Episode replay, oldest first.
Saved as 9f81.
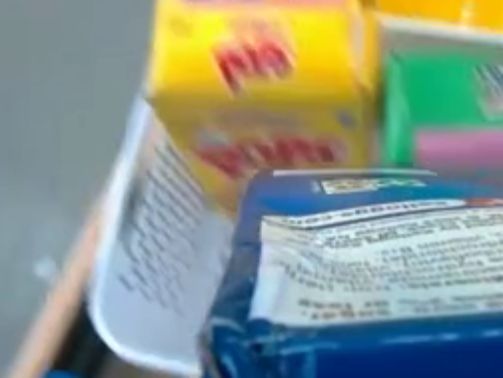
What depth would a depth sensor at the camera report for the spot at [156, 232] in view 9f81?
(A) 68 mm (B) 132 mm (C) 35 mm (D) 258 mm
D
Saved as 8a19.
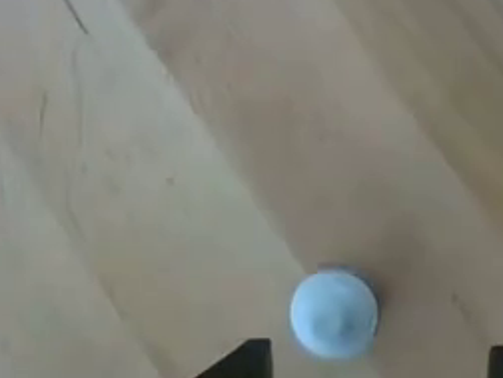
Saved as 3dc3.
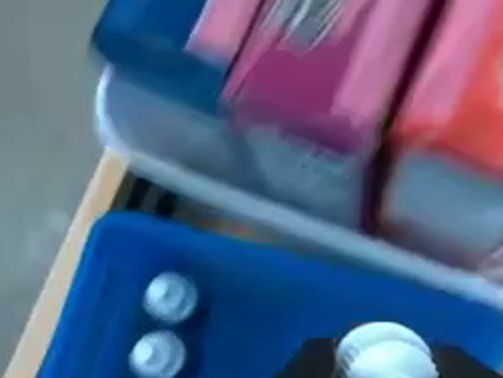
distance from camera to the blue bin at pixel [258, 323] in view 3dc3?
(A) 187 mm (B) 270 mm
B
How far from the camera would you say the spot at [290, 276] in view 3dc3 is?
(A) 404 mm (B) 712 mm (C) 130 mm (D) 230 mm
D
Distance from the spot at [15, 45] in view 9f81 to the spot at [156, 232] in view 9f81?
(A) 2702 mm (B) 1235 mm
B
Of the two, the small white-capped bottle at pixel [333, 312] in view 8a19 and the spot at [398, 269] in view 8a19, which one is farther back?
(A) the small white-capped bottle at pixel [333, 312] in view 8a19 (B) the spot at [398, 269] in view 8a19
B
